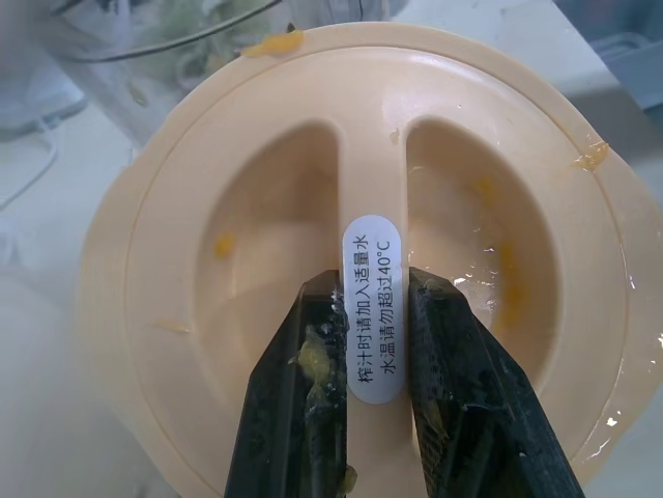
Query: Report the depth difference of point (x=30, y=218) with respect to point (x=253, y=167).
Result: Looks like 241 mm.
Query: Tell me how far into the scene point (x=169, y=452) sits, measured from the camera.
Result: About 96 mm from the camera.
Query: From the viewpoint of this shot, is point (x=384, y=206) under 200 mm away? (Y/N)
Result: Y
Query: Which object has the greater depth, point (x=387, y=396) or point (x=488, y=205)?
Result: The more distant is point (x=488, y=205).
